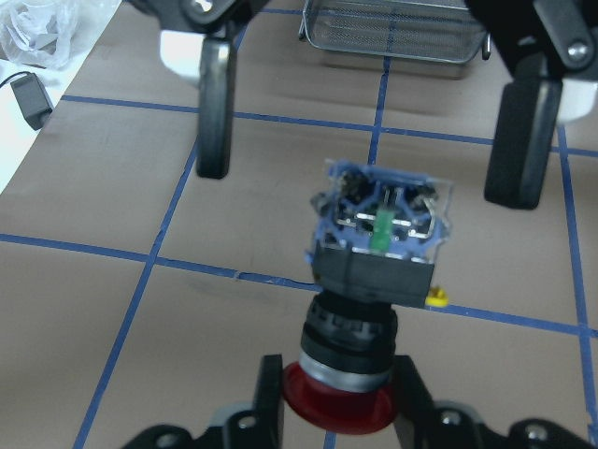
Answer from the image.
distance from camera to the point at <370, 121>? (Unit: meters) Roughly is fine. 0.60 m.
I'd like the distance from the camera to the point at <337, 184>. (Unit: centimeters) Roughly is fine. 13 cm.
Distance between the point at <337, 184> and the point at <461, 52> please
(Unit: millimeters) 596 mm.
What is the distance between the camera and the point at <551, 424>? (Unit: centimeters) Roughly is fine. 11 cm.
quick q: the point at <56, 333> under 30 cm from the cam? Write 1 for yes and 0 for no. 0
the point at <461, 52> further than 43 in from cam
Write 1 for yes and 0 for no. 0
